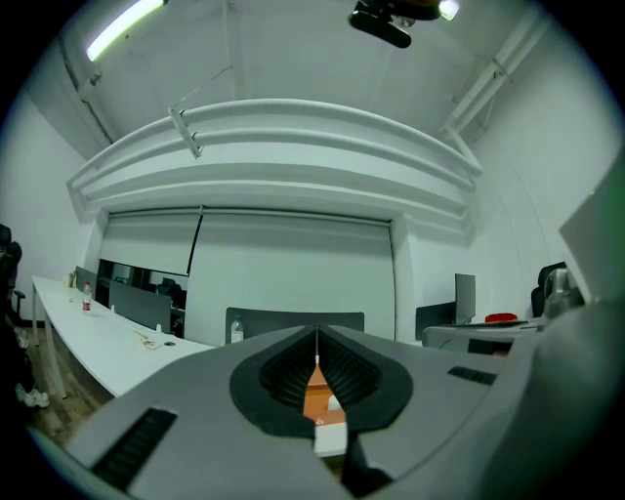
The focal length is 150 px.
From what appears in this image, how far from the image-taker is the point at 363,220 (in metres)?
1.274

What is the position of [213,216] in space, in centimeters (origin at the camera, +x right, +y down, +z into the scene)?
(-91.4, -32.1, 117.1)

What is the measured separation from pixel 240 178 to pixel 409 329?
1.787 m

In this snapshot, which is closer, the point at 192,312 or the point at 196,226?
the point at 192,312

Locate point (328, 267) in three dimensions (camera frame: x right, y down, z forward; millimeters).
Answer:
(113, 121, 1150)

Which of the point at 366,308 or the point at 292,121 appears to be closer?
the point at 366,308

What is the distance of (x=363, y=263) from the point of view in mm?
1191

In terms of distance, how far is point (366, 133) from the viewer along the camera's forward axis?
4.290 feet

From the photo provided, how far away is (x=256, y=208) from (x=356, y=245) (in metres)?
0.921

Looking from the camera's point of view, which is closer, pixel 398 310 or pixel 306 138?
pixel 306 138

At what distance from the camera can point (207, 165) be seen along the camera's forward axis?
3.104ft

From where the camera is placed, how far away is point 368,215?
1255mm

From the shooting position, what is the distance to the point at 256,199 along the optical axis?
110.8 cm

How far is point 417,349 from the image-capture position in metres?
0.061

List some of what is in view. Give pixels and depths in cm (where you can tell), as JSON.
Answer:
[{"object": "grey divider panel", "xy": [293, 320], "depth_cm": 77.9}, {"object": "white blind", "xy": [151, 242]}, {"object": "strip light", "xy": [122, 27]}]

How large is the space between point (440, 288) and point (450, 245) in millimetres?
487

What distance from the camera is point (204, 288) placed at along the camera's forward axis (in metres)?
1.001

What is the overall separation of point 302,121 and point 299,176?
30.32 inches
